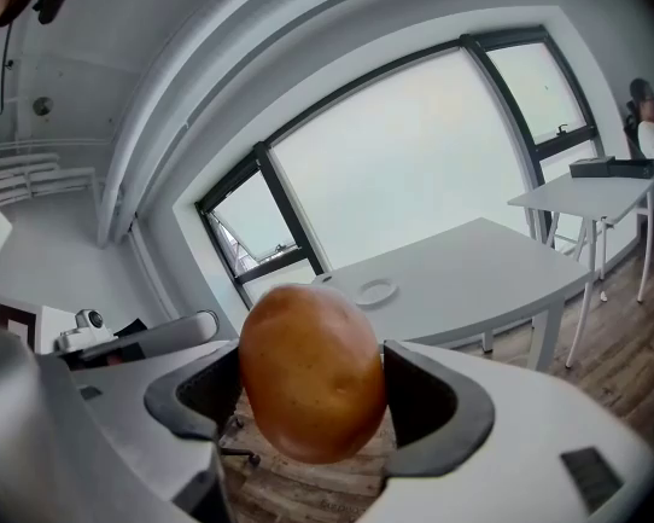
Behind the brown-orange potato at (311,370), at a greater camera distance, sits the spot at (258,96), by 71 cm.
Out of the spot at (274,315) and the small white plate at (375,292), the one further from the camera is the small white plate at (375,292).
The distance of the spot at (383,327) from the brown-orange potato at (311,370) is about 39 cm.
